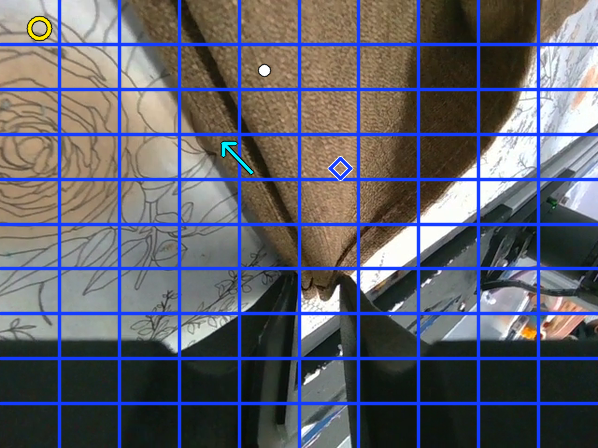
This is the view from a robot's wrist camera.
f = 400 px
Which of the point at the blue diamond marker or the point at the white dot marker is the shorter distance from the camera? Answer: the point at the white dot marker
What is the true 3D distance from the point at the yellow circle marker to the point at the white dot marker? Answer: 41mm
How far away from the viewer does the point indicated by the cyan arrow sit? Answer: 97mm
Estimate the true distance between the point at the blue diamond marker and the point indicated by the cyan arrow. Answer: 44mm
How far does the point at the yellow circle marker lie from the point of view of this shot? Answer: 67mm
